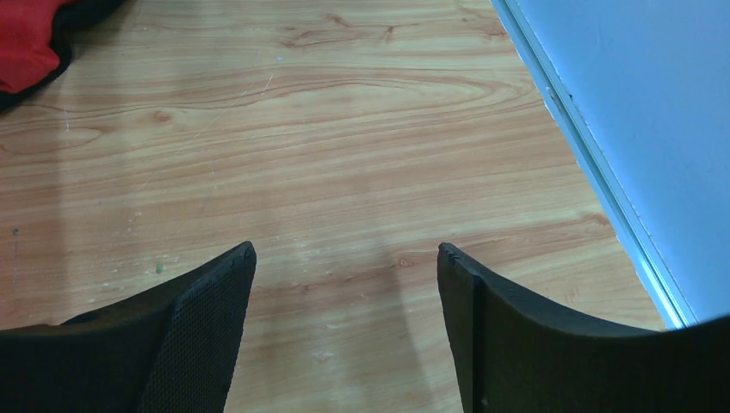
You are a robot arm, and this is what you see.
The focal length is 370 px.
[request] Give me the range from the camera to the point at [218, 62]. Roughly is fine. Reply in plain English.
[reply] The depth of the point at [218, 62] is 23 centimetres.
[request] How far does the point at [323, 106] sit from the point at [177, 23]? Roughly is fine. Reply in plain English.
[reply] The point at [177, 23] and the point at [323, 106] are 11 centimetres apart.
[request] depth from camera for the point at [454, 237]
Roughly is fine. Reply in plain English.
[reply] The camera is separated from the point at [454, 237] by 21 centimetres.
[request] how far the point at [218, 62] from the point at [602, 189]
Roughly is fine. Reply in plain English.
[reply] The straight-line distance between the point at [218, 62] and the point at [602, 189] is 32 centimetres.
